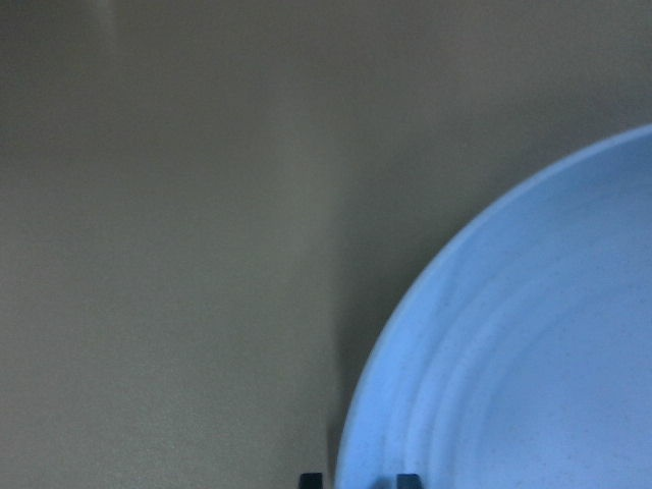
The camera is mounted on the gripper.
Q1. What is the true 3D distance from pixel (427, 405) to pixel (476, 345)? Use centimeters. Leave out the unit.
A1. 2.5

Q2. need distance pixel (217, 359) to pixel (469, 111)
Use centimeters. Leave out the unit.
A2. 12.0

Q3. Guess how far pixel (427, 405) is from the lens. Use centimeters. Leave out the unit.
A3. 15.3

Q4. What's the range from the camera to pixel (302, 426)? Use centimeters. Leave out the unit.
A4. 16.4

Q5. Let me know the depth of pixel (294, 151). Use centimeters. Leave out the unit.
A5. 16.1

